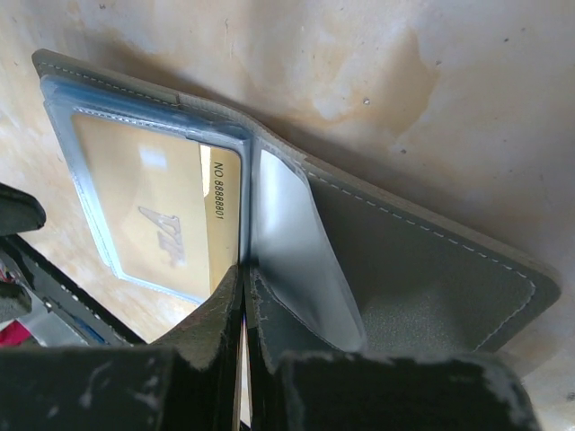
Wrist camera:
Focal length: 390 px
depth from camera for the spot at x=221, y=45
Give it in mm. about 97mm
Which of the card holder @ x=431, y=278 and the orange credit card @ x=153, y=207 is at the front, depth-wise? the card holder
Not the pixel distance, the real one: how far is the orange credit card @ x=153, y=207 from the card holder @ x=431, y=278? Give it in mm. about 92mm
